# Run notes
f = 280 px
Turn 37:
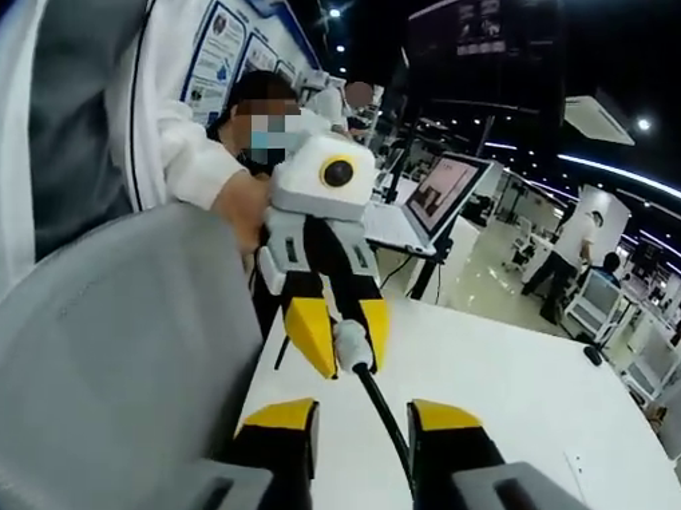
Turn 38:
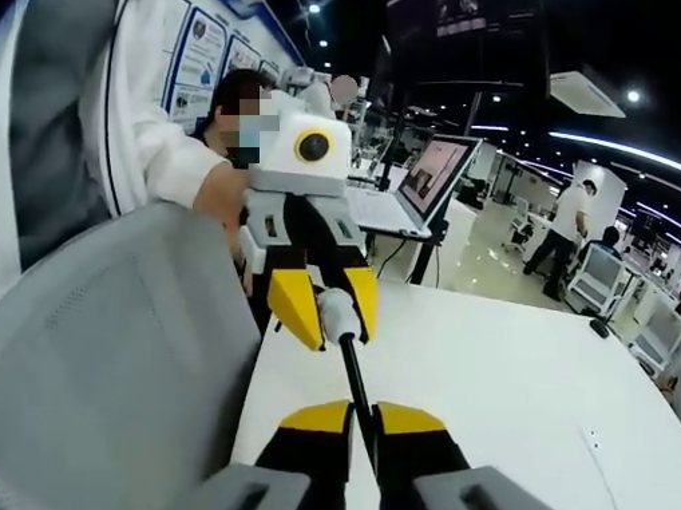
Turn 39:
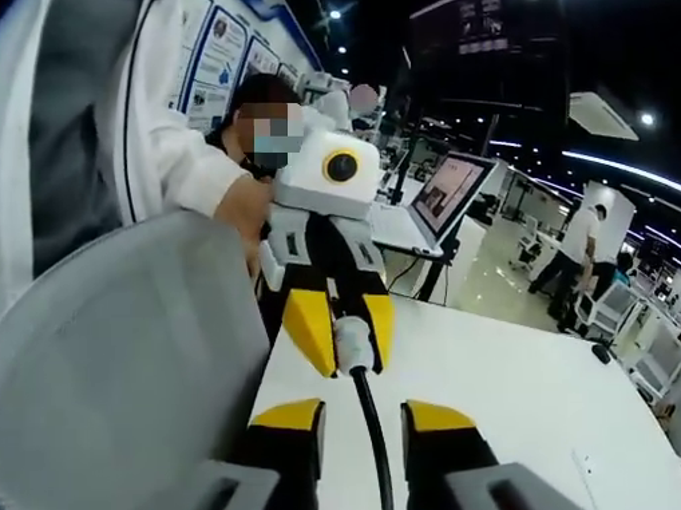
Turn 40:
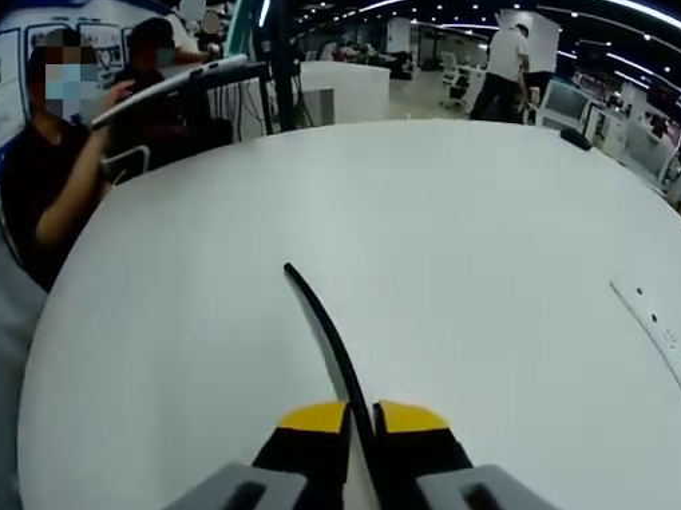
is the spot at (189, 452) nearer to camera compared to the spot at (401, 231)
Yes.
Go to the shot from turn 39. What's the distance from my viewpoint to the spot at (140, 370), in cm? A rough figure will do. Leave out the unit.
20
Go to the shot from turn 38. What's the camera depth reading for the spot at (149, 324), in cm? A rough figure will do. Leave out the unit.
23
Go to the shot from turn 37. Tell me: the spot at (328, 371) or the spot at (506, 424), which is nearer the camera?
spot at (328, 371)
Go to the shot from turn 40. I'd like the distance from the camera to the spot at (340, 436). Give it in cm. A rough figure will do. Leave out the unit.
7
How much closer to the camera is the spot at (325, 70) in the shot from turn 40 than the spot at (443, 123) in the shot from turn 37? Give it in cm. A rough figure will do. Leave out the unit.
310
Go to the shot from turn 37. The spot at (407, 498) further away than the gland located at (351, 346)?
Yes.
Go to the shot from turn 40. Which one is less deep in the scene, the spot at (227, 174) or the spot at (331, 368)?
spot at (331, 368)
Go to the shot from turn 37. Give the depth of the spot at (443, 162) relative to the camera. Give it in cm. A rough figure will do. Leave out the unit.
77
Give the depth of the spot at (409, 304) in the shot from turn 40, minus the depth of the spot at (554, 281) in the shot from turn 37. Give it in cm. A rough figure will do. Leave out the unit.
-260
